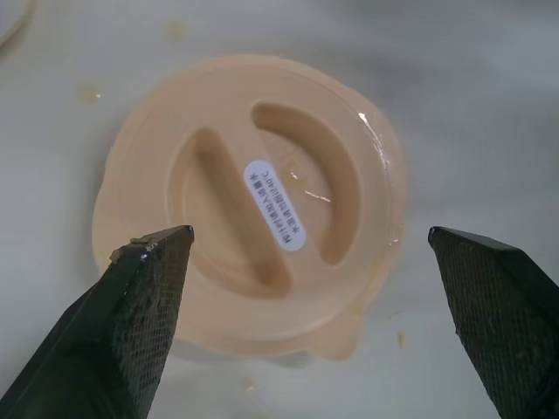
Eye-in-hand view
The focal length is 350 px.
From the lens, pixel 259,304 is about 14.1 cm away.
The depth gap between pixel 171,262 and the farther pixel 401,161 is 7.9 cm.
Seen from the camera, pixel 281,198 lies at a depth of 14.7 cm.
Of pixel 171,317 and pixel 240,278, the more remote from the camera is pixel 240,278.
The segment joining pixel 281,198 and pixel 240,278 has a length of 3.8 cm.
